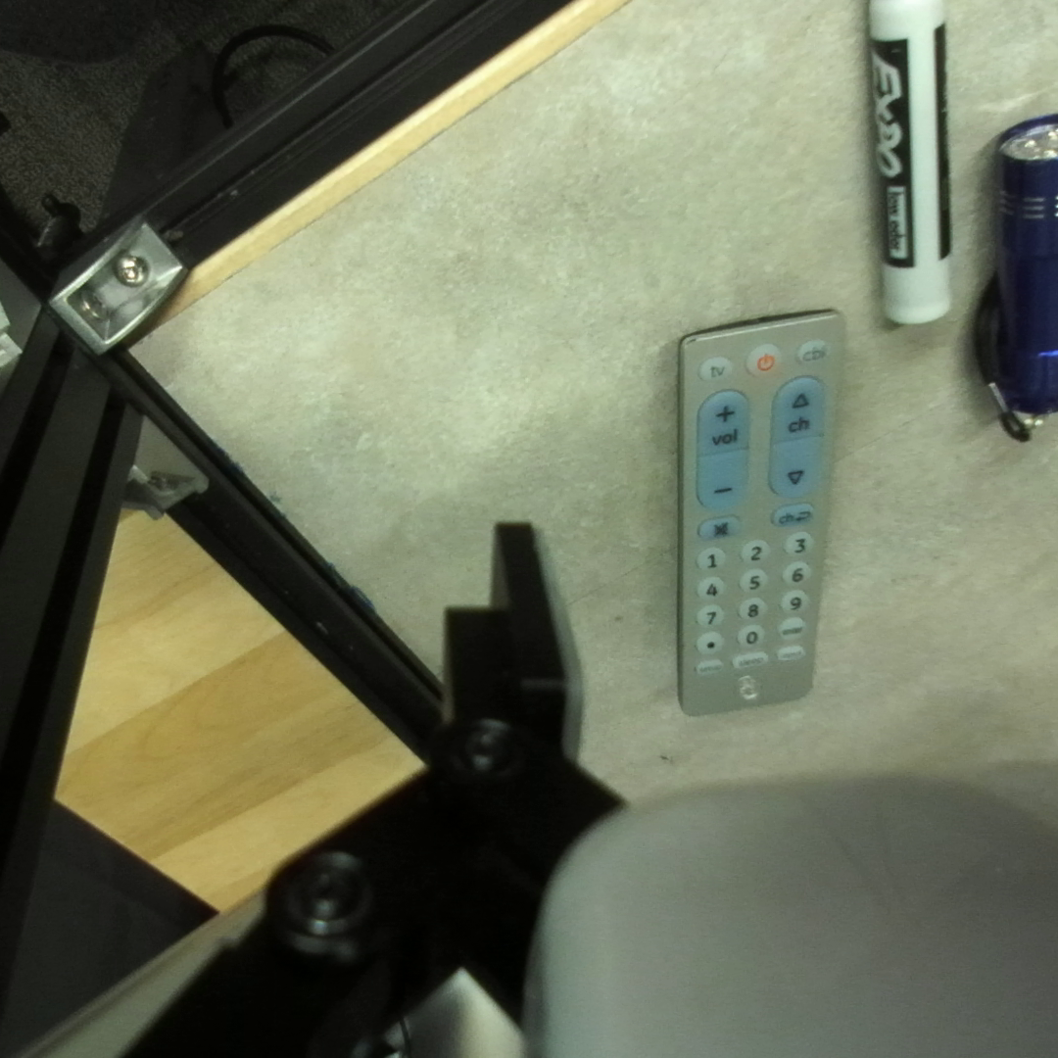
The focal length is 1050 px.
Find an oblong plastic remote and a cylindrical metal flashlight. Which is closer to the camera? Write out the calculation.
Oblong plastic remote: at (756, 513), depth ≈ 33.5 cm
Cylindrical metal flashlight: at (1045, 293), depth ≈ 30.0 cm
Compare the depths: 30.0 < 33.5
Answer: cylindrical metal flashlight
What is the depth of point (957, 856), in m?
0.07
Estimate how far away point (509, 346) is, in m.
0.32
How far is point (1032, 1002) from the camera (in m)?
0.06
